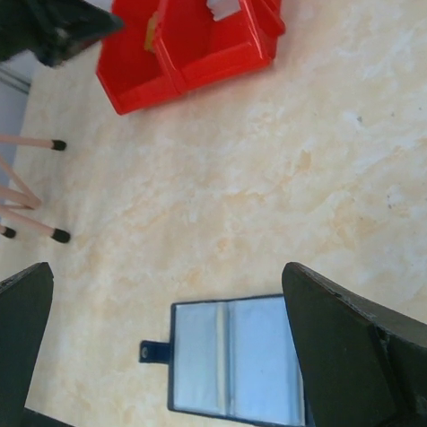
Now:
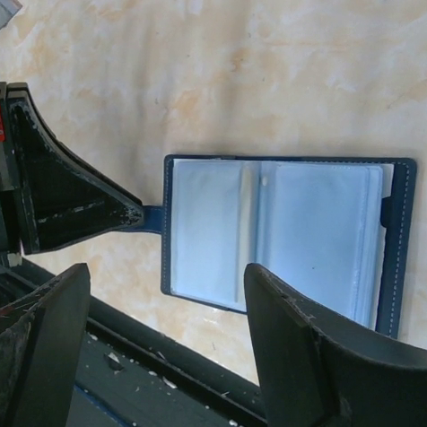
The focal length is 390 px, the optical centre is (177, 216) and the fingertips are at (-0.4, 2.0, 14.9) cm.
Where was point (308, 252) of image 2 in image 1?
[261, 358]
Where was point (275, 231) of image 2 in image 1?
[240, 347]
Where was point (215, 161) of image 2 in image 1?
[201, 304]
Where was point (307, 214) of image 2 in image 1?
[257, 331]
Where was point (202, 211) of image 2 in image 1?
[193, 340]
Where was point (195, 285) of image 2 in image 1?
[190, 400]
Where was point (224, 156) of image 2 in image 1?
[206, 301]
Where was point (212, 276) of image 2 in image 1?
[201, 390]
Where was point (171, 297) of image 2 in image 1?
[174, 413]
